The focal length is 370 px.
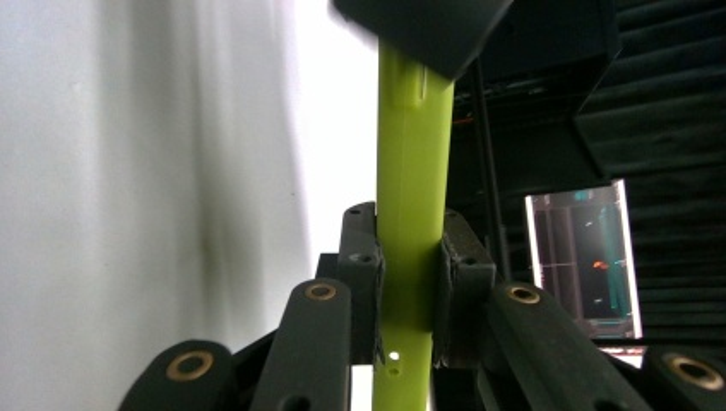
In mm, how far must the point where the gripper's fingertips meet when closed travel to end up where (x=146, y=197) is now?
78

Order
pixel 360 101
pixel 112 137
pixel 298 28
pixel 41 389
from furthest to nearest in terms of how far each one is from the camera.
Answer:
pixel 360 101, pixel 298 28, pixel 112 137, pixel 41 389

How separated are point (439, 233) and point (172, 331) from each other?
93mm

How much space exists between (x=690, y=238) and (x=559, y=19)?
60.59 inches

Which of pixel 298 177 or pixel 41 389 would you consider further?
pixel 298 177

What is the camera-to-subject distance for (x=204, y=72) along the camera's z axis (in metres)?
0.149

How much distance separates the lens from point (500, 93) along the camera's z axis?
1283 millimetres

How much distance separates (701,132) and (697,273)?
723 mm

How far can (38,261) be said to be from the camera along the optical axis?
0.088 m

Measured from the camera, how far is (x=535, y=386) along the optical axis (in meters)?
0.051

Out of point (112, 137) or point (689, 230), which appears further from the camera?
point (689, 230)

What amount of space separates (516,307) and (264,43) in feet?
0.601

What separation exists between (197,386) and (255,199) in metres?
0.126

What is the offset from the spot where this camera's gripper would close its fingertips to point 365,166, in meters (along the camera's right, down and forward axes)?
(-0.006, -0.040, 0.209)

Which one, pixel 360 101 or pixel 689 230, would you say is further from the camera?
pixel 689 230

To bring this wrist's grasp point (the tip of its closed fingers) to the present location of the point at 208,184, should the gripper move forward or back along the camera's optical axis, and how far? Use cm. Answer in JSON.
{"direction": "forward", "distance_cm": 3.0}

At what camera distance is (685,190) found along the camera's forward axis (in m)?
1.891

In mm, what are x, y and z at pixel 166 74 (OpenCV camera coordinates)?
(-69, -46, 131)

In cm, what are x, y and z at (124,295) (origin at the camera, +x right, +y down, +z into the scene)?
(-6.9, 2.6, 10.6)

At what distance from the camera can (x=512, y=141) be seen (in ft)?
4.162

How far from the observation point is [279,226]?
18.6cm

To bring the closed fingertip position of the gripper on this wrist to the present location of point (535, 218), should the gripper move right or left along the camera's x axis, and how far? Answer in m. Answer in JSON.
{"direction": "right", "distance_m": 0.501}

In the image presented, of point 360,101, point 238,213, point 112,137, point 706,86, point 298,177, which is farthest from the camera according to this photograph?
point 706,86

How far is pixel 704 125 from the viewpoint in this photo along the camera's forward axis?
1831 mm

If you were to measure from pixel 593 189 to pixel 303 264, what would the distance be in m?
1.092

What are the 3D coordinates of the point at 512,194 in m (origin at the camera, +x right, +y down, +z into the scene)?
(0.449, -0.033, 1.114)

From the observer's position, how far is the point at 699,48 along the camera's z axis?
179.2cm
